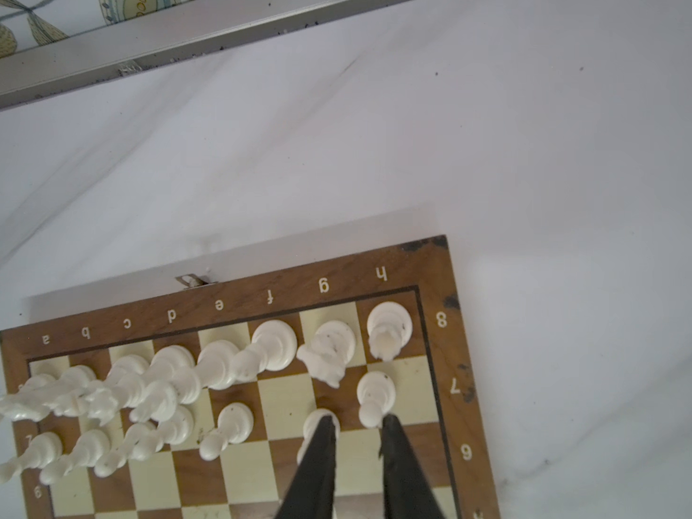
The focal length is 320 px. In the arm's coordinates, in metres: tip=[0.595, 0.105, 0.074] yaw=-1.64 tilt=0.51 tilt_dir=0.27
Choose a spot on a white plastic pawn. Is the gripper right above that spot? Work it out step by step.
White plastic pawn: at (376, 396)
Where the gripper would land: (367, 386)
Gap right in the picture ≈ 0.003 m
Gap up in the picture ≈ -0.004 m
Picture right, in the arm's axes = (cos(yaw), sin(yaw)) = (cos(-1.64), sin(-1.64)) = (-0.069, -0.998)
Picture up, in the arm's axes = (-sin(yaw), cos(yaw)) = (0.998, -0.069)
Move = gap right × picture right + gap up × picture up = 0.003 × (-0.069, -0.998) + (-0.004) × (0.998, -0.069) = (-0.004, -0.003) m
Target = tip + move = (0.595, 0.105) + (-0.004, -0.003) = (0.591, 0.102) m
Length of the move = √((-0.004)² + (-0.003)²) = 0.005 m
Lined up (within 0.02 m)? 0.005 < 0.02, so yes
